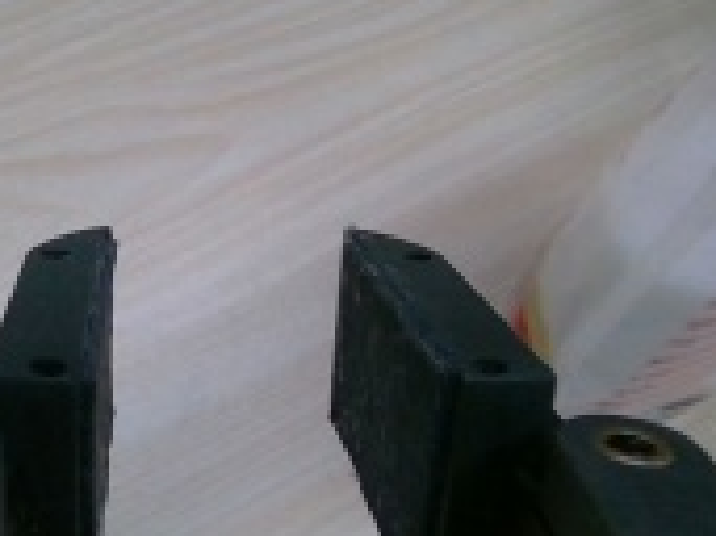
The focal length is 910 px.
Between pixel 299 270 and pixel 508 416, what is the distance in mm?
170

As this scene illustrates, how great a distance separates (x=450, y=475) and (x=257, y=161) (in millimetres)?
197

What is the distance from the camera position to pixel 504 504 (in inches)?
3.39

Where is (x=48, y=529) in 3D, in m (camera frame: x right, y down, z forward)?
(-0.028, 0.024, 0.079)

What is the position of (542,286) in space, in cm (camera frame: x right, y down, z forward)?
(3.4, 0.4, 18.4)

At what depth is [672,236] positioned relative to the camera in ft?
0.557

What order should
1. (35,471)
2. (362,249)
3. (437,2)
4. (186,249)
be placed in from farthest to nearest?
(437,2)
(186,249)
(362,249)
(35,471)

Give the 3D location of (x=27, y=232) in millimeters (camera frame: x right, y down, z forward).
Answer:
(-89, -10, 235)

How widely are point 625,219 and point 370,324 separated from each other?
0.279 feet

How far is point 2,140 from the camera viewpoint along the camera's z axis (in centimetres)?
25.3

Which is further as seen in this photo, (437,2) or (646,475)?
(437,2)

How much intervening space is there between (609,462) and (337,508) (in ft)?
0.460

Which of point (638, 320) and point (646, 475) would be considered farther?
point (638, 320)

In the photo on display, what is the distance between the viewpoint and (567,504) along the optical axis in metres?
0.077

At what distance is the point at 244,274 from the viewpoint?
9.66 inches

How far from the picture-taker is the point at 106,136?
26.3 cm

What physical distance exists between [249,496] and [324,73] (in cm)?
15.1

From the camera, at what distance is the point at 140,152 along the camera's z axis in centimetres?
26.3

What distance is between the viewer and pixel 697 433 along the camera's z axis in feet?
0.821

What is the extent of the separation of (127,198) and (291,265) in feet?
0.163

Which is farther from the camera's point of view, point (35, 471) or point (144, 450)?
point (144, 450)

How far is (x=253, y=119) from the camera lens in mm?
282

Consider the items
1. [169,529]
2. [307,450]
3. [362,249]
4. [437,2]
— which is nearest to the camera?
[362,249]
